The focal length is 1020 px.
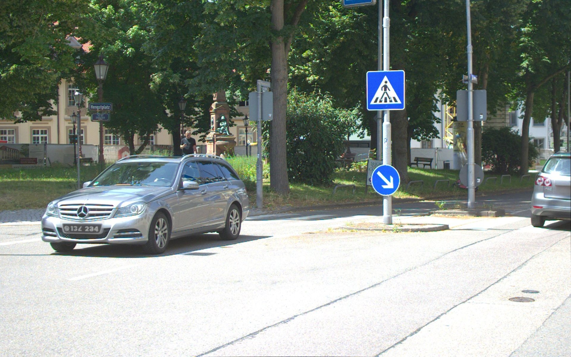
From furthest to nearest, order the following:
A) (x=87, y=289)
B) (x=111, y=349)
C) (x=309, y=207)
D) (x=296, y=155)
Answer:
(x=296, y=155) > (x=309, y=207) > (x=87, y=289) > (x=111, y=349)

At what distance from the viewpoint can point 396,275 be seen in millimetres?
12383

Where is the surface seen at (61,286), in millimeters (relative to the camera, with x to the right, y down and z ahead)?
(-2463, 1228, 11314)

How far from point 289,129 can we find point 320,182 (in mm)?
6242

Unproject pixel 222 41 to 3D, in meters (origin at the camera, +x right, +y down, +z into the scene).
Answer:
(-1.67, -3.63, 27.97)

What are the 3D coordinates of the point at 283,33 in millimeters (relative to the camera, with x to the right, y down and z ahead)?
(8, -3838, 27921)

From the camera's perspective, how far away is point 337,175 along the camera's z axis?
35.5 meters

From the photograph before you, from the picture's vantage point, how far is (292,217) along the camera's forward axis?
23613 mm

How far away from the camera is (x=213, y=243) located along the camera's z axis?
16467 mm

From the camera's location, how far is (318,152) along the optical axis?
3493 centimetres

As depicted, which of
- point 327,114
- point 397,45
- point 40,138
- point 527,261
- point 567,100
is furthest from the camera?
point 40,138

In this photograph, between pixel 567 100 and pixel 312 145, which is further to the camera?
pixel 567 100

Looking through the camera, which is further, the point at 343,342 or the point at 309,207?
the point at 309,207

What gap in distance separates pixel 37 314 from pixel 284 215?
15313 millimetres

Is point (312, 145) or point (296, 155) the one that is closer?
point (296, 155)

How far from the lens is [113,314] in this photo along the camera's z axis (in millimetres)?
9418

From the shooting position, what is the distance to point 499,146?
57106 millimetres

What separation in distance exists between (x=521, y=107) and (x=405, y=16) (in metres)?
33.8

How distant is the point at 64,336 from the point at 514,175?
1861 inches

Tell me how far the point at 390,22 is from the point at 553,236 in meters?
16.1

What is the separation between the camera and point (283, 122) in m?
28.9

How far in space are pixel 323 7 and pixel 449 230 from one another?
1291cm

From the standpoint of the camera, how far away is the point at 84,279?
11.8 meters
